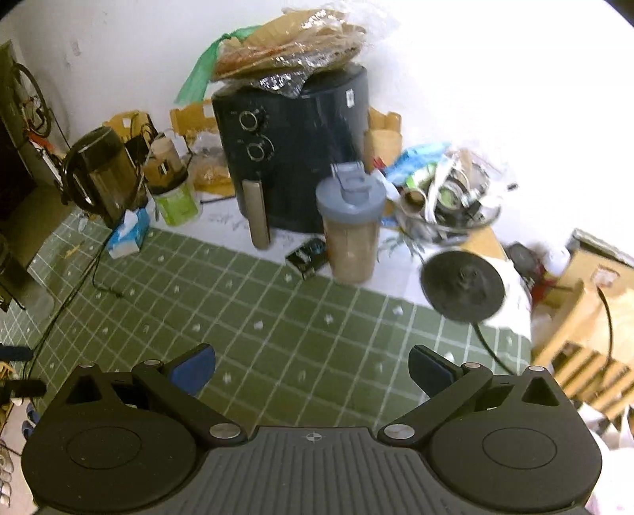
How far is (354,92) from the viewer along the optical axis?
380 mm

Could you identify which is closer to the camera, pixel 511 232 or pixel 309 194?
pixel 309 194

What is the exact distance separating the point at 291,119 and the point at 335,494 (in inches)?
16.35

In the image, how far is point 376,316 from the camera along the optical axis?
429 mm

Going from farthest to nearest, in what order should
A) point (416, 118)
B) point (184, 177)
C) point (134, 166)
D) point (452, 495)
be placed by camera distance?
point (134, 166) > point (416, 118) > point (184, 177) > point (452, 495)

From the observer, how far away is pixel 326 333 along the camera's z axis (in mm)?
419

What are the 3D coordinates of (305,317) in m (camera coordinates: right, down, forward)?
(-0.011, 0.064, 0.440)

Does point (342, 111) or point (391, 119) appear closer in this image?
point (342, 111)

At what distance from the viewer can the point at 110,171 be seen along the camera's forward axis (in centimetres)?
56.4

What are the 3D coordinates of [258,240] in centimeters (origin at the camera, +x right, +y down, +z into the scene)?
(-9.1, -5.7, 48.9)

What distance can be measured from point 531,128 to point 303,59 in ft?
1.732

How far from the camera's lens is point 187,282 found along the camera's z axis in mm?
507

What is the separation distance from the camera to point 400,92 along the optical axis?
56.1cm

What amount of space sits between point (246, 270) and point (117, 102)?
1.212m

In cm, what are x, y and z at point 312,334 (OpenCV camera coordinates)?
(-0.1, 8.5, 42.1)

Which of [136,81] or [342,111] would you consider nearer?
[342,111]

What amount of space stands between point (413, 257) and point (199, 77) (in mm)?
423

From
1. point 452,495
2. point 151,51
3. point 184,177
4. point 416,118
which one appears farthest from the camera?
point 151,51

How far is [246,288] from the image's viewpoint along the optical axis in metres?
0.485

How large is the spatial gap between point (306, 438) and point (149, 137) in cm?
98.8

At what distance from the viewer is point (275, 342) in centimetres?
41.7

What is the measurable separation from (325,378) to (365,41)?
1.624ft

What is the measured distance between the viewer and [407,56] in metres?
0.486
